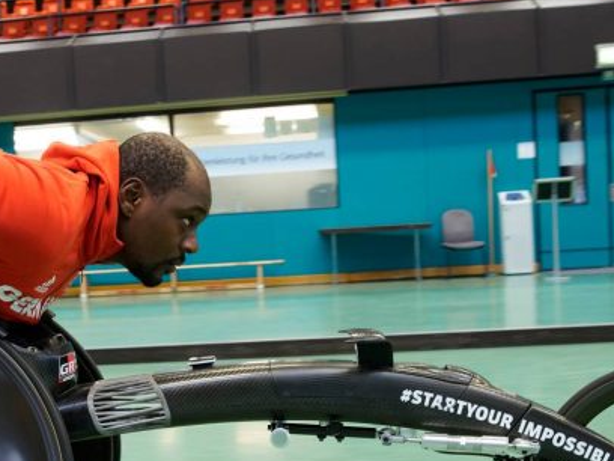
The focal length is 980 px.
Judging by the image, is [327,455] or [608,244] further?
[608,244]

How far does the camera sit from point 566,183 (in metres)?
13.4

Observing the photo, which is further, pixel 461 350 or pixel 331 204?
pixel 331 204

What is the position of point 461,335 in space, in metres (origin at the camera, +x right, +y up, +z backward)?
(1.15, -0.80, -7.59)

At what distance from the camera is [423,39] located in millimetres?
15748

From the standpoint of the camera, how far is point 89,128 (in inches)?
643

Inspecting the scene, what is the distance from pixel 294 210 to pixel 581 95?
4.88 metres

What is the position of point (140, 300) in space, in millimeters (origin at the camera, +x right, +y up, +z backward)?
(-2416, -1014, -14026)

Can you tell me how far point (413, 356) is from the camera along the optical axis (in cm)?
732

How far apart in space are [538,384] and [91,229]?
4092 mm

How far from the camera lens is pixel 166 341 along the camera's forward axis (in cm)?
792

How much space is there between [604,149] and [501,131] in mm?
1631

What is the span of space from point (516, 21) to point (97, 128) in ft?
22.4

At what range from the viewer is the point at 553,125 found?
16.6m

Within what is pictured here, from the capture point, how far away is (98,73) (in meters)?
15.5

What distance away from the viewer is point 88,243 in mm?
2103

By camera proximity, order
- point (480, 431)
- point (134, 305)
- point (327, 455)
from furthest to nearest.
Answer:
point (134, 305) → point (327, 455) → point (480, 431)

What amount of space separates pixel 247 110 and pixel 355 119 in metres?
1.77

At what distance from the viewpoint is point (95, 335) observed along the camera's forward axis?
8.75 meters

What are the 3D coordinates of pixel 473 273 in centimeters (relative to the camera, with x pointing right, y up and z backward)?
(266, -72, -1646)

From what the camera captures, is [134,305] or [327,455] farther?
[134,305]

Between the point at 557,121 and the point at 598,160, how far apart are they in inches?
35.9

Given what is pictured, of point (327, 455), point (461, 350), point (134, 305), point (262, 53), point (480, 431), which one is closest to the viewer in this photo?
point (480, 431)
